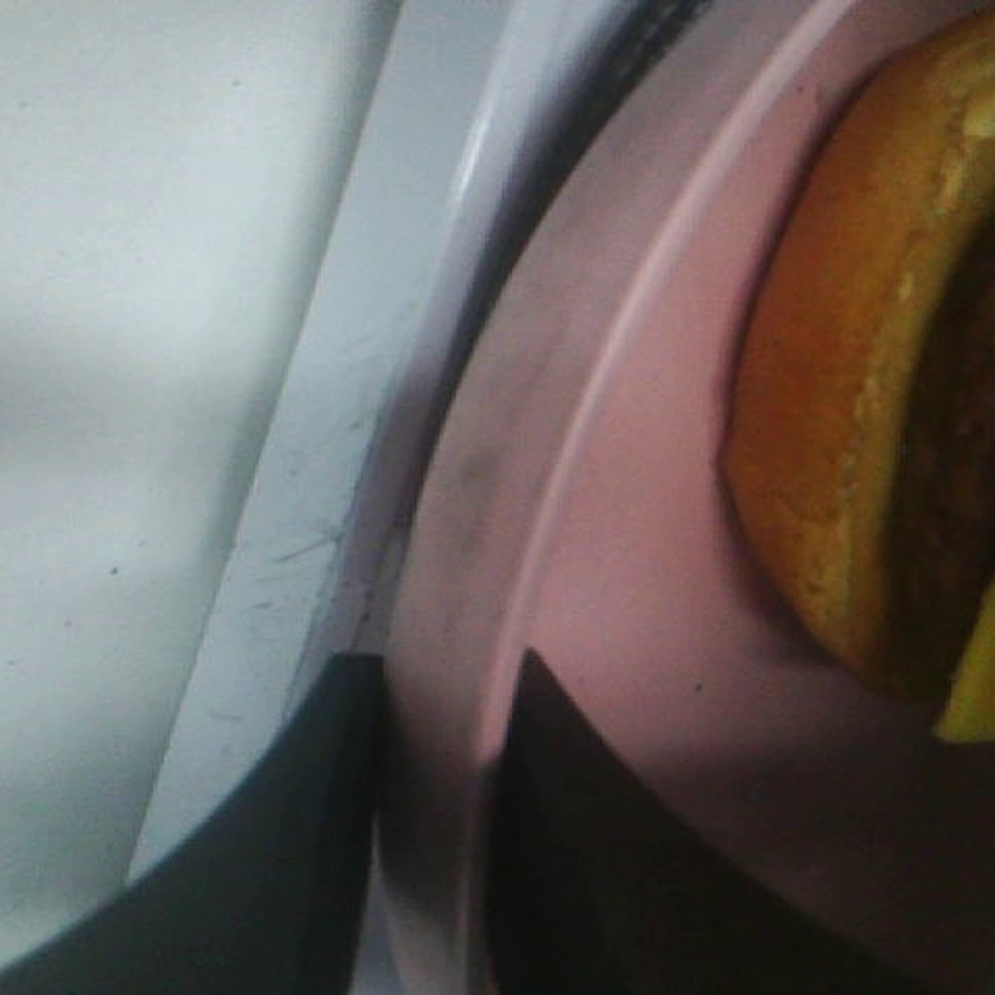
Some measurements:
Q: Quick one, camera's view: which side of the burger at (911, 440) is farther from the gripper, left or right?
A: right
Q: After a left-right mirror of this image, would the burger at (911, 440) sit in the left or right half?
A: left
